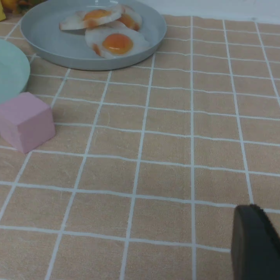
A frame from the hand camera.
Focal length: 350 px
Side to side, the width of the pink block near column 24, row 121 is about 5.2 centimetres.
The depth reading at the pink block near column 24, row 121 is 29.1 centimetres.
